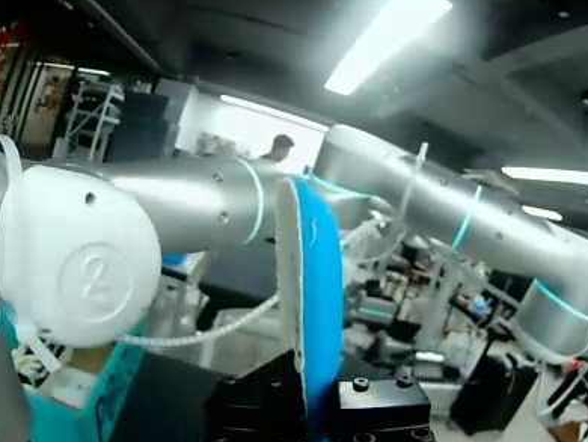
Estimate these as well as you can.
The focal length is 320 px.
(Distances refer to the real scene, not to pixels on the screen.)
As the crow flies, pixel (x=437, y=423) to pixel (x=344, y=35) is 363 cm.
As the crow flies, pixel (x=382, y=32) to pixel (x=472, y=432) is 288 cm.
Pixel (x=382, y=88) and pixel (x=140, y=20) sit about 318 cm from each other.
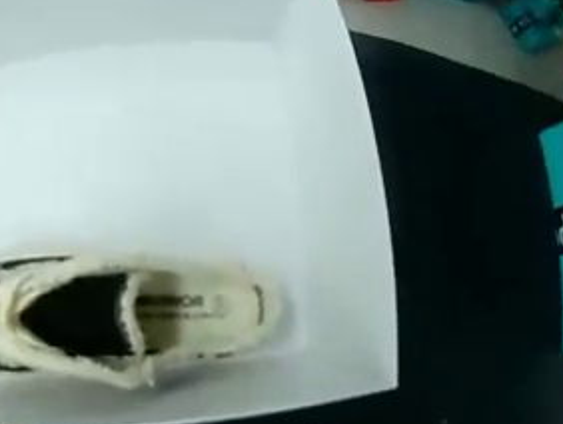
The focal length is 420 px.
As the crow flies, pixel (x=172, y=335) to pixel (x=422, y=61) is 40 cm.
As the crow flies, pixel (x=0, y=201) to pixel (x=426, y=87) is 44 cm.
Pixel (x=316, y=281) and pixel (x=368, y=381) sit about 12 cm from each other.
